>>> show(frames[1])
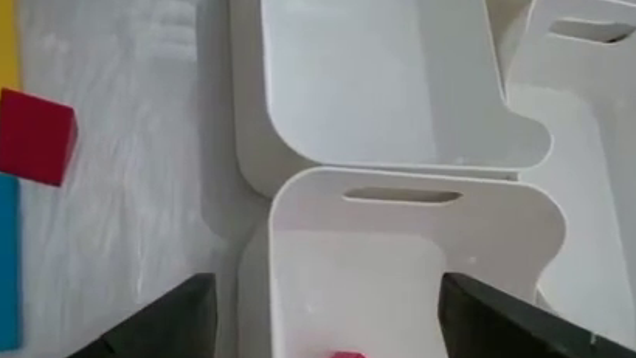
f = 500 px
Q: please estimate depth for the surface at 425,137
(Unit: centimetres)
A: 31.3
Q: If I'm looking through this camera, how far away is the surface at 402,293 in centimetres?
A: 27.7
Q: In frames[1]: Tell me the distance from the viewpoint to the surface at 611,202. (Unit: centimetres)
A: 35.3
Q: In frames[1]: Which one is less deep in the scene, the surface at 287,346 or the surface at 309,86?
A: surface at 287,346
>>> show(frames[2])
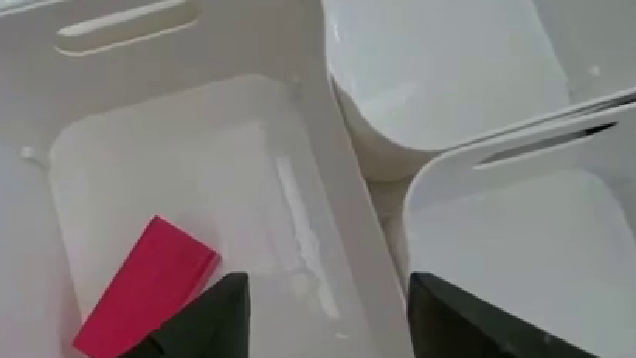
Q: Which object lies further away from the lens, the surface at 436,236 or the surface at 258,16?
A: surface at 436,236
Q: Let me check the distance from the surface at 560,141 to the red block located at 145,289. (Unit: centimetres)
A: 17.4
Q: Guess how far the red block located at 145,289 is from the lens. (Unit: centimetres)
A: 19.4
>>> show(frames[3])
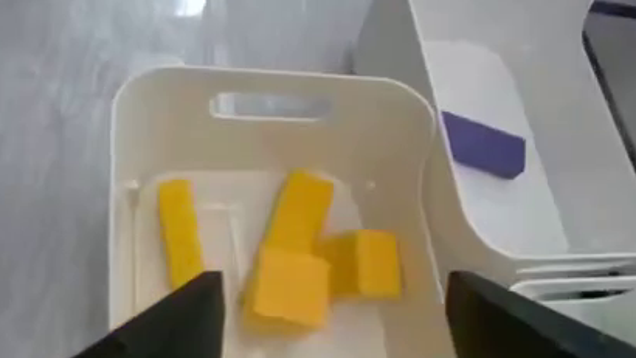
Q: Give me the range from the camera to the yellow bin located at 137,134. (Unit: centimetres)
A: 21.6
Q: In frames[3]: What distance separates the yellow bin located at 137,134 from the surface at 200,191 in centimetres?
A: 5.8
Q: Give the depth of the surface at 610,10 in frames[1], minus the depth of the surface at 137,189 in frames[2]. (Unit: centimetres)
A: 5.9
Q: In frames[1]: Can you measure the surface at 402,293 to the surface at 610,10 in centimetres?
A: 19.3
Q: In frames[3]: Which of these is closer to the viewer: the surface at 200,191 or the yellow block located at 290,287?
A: yellow block located at 290,287
